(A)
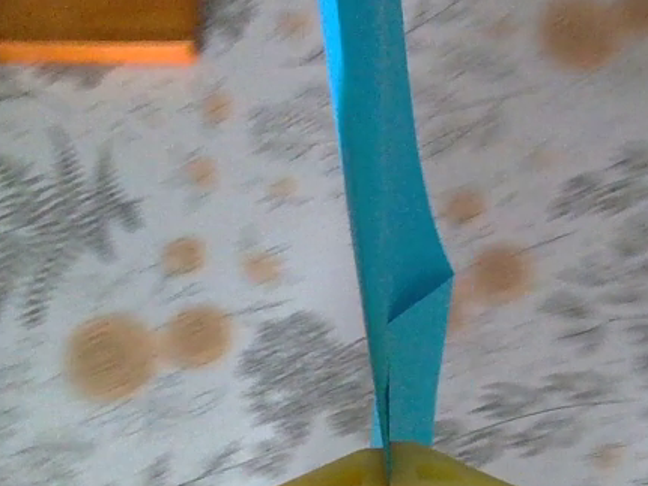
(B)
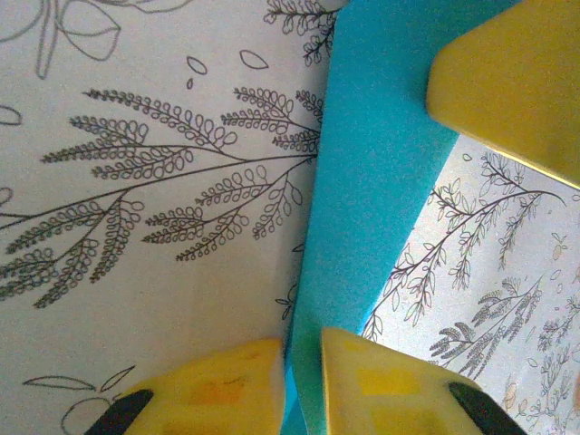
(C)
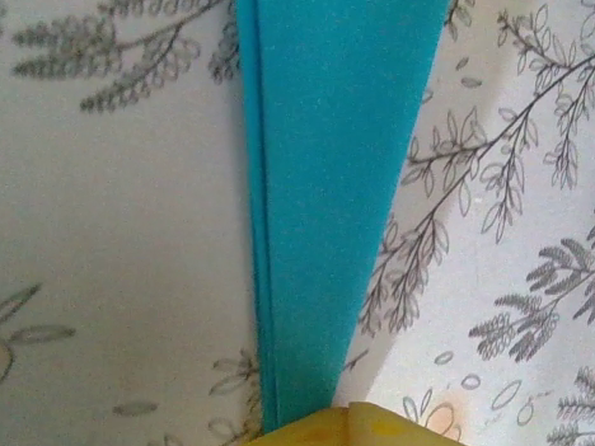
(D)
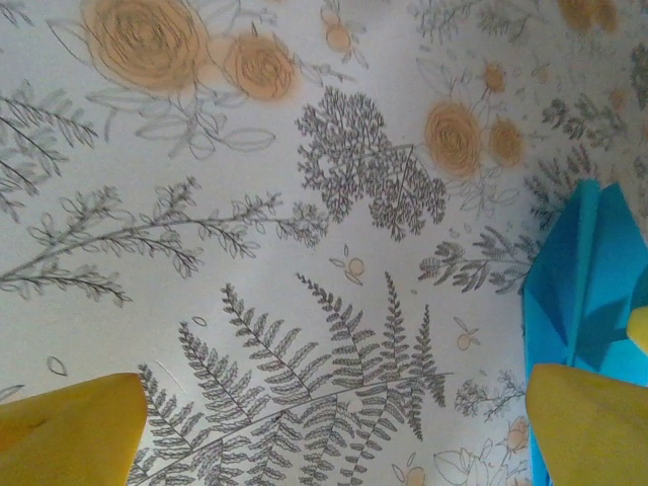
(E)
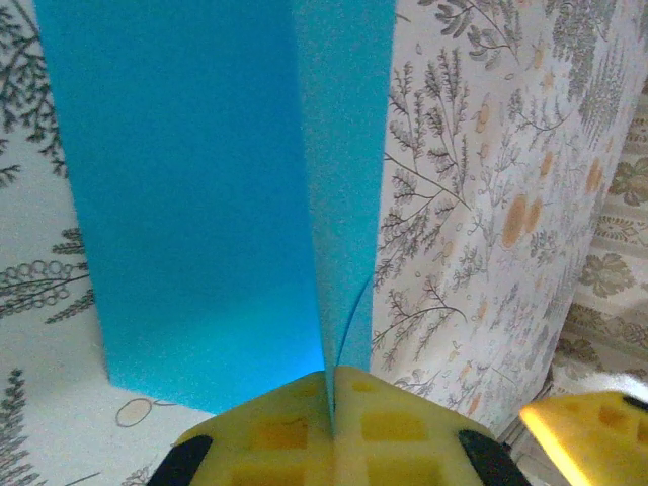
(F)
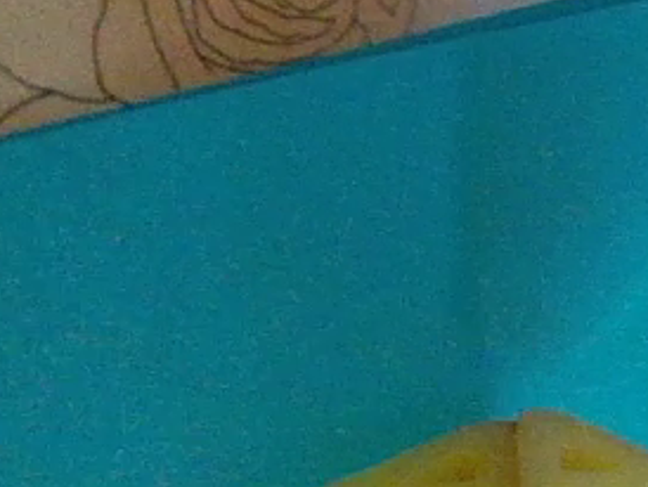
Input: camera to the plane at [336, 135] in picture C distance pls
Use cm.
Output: 8.5
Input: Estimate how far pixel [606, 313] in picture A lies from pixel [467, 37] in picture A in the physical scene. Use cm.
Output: 16.1
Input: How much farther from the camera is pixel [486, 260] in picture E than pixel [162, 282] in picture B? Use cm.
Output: 17.9
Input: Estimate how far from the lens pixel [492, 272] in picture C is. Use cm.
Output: 11.0
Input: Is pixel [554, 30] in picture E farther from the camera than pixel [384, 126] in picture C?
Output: yes
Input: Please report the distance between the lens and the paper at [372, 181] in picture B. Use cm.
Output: 9.4
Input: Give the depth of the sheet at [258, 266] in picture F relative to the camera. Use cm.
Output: 7.8
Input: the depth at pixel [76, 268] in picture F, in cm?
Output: 7.1
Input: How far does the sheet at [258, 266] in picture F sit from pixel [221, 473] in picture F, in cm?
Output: 1.9
